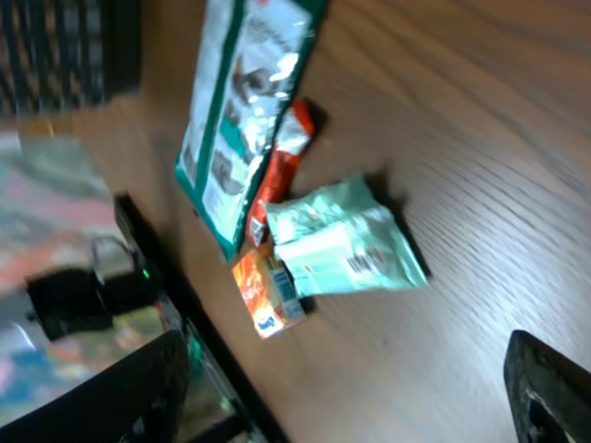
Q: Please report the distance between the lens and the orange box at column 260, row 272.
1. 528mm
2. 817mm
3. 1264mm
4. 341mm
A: 4
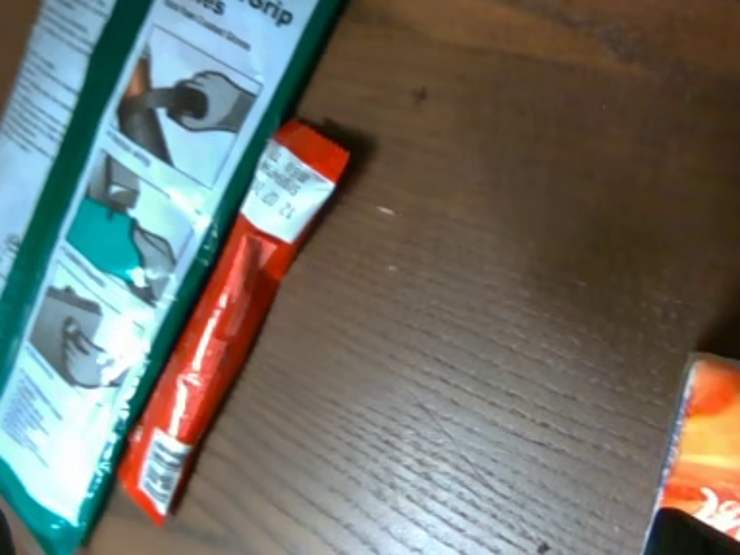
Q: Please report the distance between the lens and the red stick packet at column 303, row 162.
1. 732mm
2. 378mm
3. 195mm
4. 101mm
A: 3
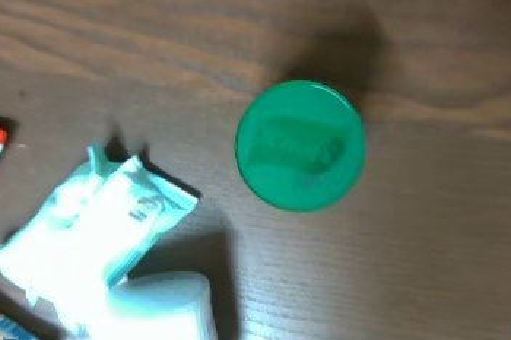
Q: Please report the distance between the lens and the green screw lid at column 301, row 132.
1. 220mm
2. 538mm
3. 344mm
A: 1
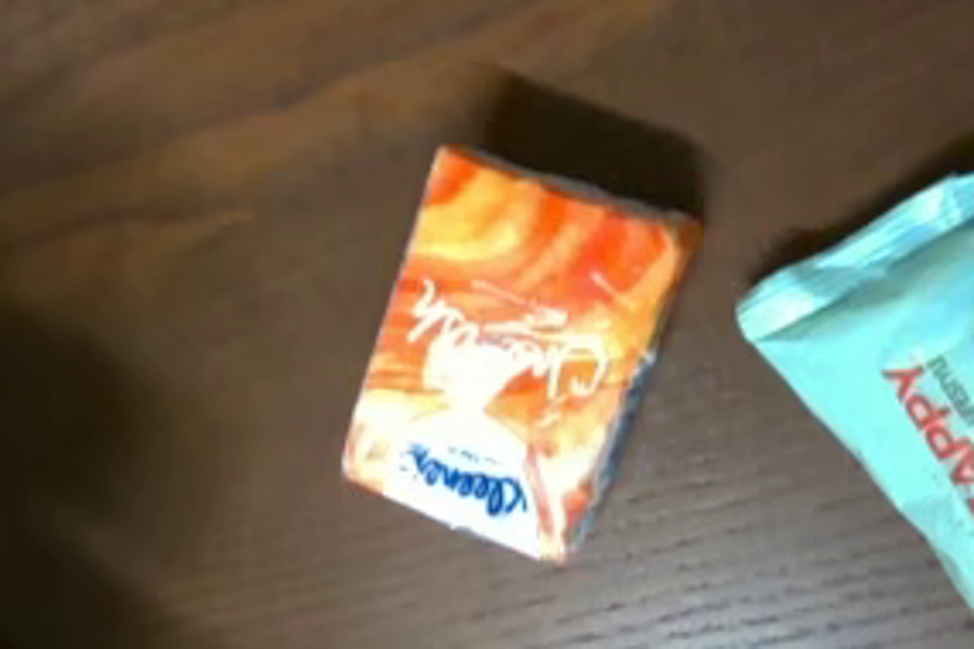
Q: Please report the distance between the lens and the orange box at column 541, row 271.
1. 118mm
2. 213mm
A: 2
